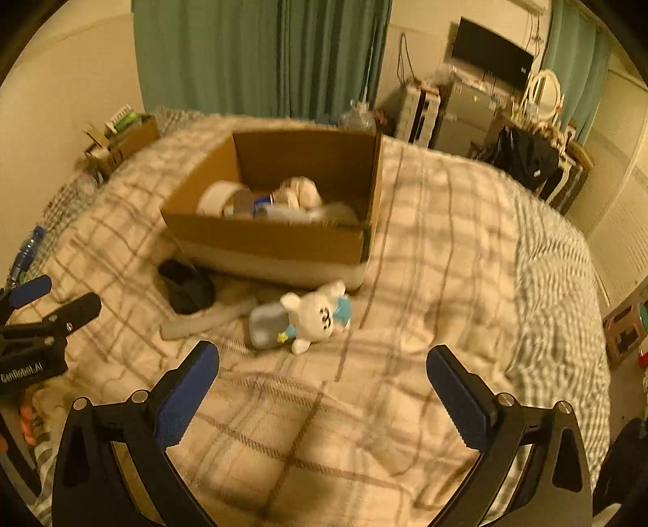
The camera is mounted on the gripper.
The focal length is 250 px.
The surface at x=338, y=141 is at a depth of 30.8 cm.
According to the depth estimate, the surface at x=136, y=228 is 31.8 cm from the camera.
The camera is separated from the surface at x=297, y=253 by 22.3 cm.
